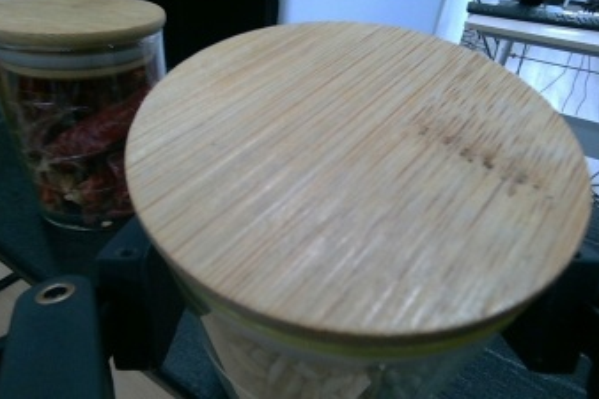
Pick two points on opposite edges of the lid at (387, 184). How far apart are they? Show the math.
Physical size: about 5.3 cm
Endpoints: (130, 184), (589, 184)
Apparent size = 589 - 130 = 459 px
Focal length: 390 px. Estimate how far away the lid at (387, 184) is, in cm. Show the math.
Distance = focal length * physical size / apparent size = 390 * 5.3 / 459 = 4.5 cm
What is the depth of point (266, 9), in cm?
147.6
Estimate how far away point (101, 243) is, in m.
0.162
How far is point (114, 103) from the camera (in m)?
0.147
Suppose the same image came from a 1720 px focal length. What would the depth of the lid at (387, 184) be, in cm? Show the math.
Distance = focal length * physical size / apparent size = 1720 * 5.3 / 459 = 19.9 cm
